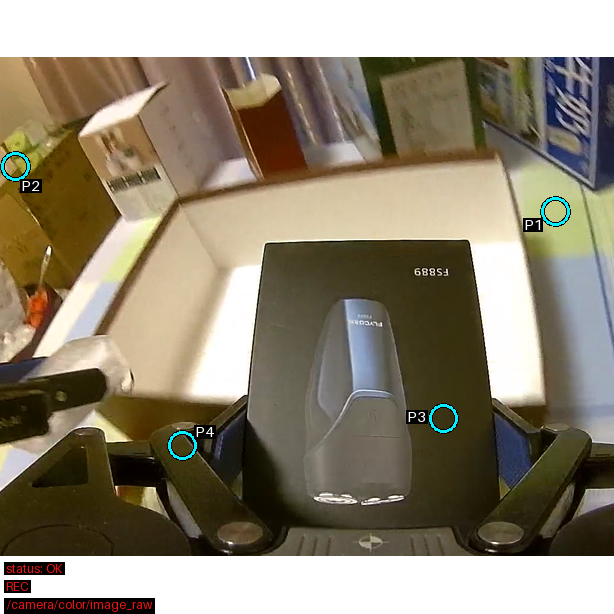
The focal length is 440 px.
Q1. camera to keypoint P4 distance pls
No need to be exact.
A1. 4 in.

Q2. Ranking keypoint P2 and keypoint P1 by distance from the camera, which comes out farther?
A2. Keypoint P2.

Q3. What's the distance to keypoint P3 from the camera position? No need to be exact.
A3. 4 in.

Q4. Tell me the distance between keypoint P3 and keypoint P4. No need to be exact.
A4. 3 in.

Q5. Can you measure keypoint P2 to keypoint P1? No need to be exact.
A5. 63 in.

